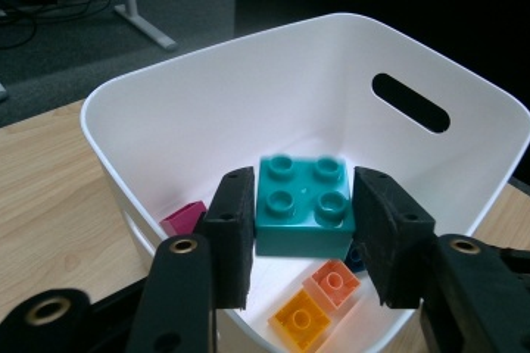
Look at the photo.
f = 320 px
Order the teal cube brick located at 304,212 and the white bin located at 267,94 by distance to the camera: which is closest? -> teal cube brick
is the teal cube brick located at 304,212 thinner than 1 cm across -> No.
